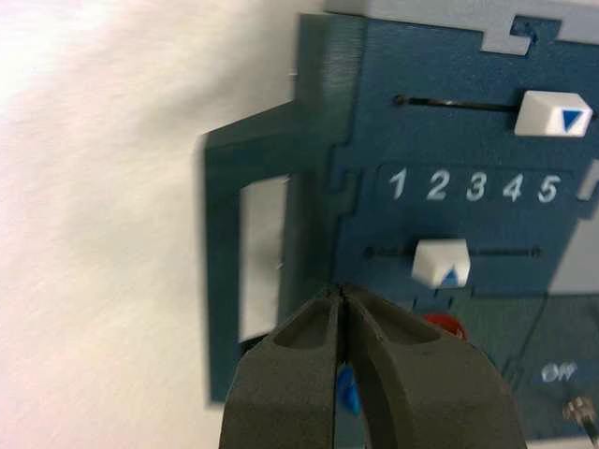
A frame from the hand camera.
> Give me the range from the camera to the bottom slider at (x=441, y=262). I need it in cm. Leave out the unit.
13.9
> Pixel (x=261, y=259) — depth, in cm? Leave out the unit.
24.7
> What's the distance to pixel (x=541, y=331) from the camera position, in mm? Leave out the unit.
185
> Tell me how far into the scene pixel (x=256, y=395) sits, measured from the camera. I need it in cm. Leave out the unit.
7.1
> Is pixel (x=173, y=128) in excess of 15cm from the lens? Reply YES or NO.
YES
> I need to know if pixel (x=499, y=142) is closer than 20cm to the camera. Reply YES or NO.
YES
